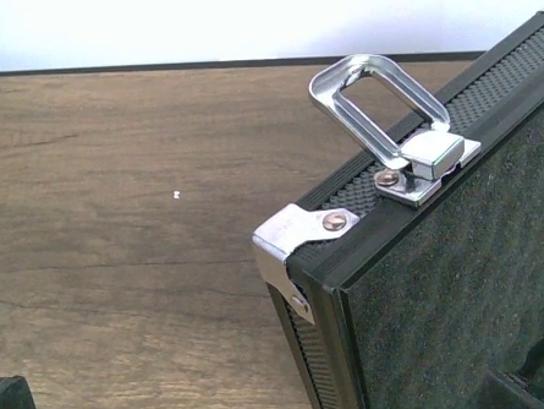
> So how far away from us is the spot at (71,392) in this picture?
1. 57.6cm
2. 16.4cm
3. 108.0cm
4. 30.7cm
4.
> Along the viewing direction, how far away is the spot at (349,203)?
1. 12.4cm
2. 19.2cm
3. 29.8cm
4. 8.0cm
1.
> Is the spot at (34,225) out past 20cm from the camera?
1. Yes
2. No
1.
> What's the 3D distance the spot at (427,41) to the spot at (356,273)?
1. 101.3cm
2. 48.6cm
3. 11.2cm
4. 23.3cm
2.
